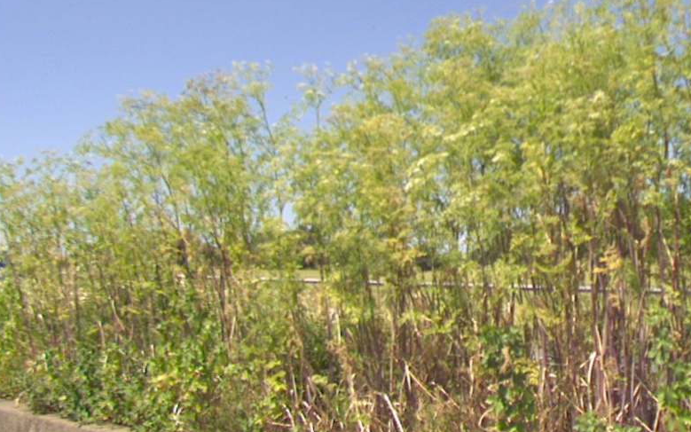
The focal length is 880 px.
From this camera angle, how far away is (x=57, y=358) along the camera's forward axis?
16.7 feet

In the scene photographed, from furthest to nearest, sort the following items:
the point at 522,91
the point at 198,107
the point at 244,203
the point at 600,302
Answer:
the point at 198,107
the point at 244,203
the point at 522,91
the point at 600,302

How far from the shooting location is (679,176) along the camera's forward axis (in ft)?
9.16

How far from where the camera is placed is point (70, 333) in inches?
204

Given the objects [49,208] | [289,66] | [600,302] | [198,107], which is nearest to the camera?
[600,302]

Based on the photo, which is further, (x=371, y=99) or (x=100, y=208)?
(x=100, y=208)

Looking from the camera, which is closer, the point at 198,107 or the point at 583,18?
the point at 583,18

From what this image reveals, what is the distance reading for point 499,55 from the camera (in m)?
3.88

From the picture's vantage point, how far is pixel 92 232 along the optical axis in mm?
5224

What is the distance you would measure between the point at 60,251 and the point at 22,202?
1.67 ft

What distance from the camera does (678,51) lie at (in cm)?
288

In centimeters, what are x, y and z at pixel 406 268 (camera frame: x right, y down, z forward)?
(23, 19, 322)

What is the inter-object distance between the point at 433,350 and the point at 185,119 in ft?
6.98

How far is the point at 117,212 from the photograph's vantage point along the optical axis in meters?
4.77

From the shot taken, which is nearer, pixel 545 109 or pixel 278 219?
pixel 545 109

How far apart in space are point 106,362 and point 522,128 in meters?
2.76

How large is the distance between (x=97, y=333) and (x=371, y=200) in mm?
2732

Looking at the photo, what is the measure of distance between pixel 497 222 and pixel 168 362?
1.70 meters

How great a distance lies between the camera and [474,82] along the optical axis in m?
4.13

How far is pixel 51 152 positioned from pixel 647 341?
386 centimetres

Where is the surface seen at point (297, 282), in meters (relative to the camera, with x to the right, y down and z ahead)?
(-0.18, 0.26, 3.55)

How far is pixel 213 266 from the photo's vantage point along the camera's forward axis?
4.32m

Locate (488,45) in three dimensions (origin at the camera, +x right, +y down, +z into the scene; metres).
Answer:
(0.63, -0.72, 3.86)
